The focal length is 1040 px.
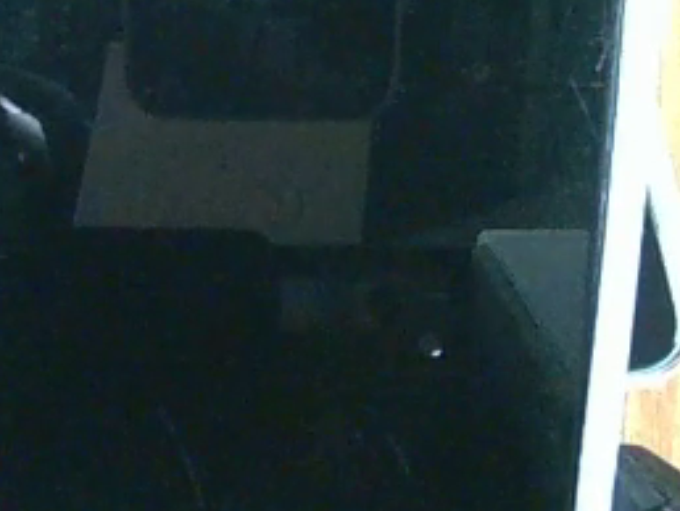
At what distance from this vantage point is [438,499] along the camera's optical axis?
86mm

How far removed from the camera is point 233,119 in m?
0.077

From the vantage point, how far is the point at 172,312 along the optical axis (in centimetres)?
8.1

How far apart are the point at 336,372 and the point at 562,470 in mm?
19

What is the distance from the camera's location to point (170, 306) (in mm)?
81

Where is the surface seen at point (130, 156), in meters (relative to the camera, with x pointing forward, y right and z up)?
(0.077, -0.016, 0.007)

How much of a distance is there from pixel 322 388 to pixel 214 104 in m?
0.024

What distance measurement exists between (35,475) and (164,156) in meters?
0.028

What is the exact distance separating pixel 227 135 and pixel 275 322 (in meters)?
0.015

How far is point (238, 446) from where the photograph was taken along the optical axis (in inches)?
3.29

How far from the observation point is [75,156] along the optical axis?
0.077m

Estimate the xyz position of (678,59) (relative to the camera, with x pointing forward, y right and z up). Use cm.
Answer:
(23.8, 7.3, 4.4)

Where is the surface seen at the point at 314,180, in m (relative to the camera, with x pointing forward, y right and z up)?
(0.080, -0.002, 0.006)

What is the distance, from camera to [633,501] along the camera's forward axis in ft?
0.281

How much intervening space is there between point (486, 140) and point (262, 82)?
0.057ft

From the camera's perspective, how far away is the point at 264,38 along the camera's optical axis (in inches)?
3.00

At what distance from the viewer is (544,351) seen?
8.4cm
